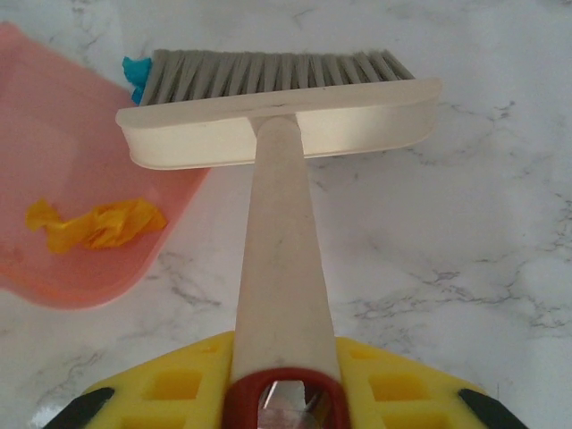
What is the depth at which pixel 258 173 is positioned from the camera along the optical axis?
127 mm

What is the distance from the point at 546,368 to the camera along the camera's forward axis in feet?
0.719

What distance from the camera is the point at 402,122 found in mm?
161

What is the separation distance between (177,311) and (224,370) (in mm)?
144

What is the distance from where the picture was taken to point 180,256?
0.208 metres

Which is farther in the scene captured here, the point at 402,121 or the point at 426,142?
the point at 426,142

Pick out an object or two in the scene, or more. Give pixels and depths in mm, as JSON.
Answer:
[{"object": "brush", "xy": [278, 125], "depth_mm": 150}, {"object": "blue scrap", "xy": [137, 72], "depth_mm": 211}]

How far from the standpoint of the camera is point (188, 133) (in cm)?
15.8

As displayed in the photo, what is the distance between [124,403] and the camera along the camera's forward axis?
6.0cm

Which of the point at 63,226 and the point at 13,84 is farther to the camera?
the point at 13,84

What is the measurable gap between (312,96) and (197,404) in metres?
0.134

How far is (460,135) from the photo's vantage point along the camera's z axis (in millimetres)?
231

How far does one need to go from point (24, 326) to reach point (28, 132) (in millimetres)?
113

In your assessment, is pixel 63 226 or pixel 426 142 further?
pixel 426 142

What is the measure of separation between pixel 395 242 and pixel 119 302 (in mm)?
169

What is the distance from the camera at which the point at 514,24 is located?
0.797ft

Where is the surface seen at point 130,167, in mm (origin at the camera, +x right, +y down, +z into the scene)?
(-93, -30, 211)

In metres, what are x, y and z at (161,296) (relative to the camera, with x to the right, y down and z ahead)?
(-0.073, 0.046, 0.205)
